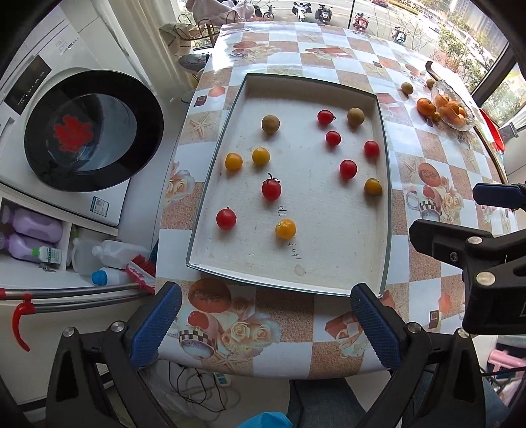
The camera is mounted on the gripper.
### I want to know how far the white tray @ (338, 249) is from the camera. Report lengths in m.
0.221 m

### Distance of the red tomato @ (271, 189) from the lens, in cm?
22.0 cm

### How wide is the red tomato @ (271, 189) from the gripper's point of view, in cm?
2.3 cm

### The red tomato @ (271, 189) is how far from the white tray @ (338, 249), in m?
0.102 m

